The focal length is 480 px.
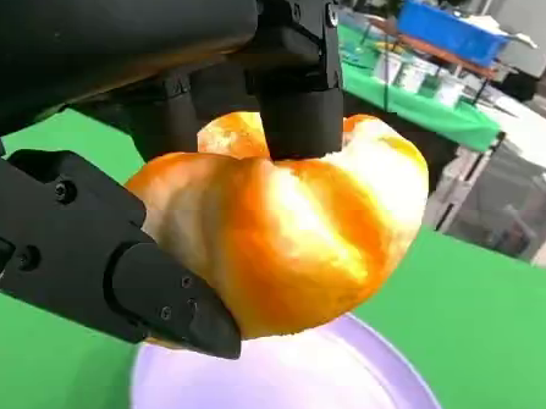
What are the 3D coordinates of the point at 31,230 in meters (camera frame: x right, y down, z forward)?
(-0.041, 0.004, 0.081)

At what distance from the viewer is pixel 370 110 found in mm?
1025

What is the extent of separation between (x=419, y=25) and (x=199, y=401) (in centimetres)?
101.7

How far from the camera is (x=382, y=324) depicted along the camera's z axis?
415 millimetres

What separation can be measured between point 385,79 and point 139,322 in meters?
1.00

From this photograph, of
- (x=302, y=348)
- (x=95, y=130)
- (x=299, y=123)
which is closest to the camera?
(x=299, y=123)

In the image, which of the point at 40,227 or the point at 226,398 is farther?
the point at 226,398

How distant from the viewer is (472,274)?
0.56 metres

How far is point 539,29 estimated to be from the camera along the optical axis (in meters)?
1.34

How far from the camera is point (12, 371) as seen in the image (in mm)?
261

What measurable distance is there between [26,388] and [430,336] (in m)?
0.32

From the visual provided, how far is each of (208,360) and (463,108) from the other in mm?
946

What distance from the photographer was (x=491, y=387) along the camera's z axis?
1.298ft

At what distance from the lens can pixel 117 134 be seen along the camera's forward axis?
544 mm

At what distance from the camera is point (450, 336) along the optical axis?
1.426 feet

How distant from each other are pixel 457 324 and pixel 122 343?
307 mm

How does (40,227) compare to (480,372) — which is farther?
(480,372)

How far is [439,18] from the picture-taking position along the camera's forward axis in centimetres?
104.4

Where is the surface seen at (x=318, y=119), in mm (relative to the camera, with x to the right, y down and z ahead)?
(13, -24, 136)

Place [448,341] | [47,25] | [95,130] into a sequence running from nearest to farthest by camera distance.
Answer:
[47,25], [448,341], [95,130]

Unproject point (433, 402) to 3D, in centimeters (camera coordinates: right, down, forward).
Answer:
(10.3, 12.8, 31.9)

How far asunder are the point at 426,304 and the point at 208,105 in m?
0.76

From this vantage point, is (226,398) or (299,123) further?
(226,398)
